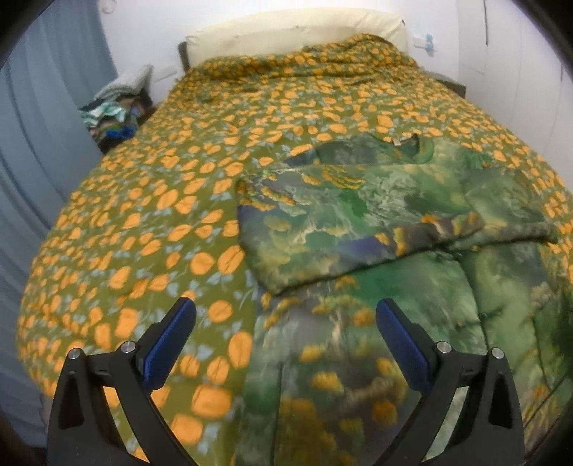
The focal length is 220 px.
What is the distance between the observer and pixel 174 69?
1.354 meters

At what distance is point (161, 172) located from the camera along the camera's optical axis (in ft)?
1.629

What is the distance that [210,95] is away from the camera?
100.3 cm

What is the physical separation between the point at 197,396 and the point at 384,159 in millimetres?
455

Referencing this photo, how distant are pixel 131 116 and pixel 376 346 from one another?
220.0cm

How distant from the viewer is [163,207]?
402mm

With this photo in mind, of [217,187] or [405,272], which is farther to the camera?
[217,187]

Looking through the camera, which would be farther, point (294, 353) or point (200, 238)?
point (200, 238)

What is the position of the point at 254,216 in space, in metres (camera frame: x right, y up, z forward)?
(-0.037, 0.026, 0.270)

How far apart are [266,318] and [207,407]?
0.409 feet

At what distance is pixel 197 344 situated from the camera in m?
0.226

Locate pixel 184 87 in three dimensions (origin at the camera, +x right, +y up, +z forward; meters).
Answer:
(-0.696, 1.042, 1.165)

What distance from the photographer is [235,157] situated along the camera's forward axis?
0.464 metres

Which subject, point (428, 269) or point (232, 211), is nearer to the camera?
point (428, 269)

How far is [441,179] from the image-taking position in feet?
0.899

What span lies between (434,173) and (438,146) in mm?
154

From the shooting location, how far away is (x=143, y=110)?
4.932 feet

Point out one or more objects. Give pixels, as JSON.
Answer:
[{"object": "cream pillow", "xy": [297, 36]}]
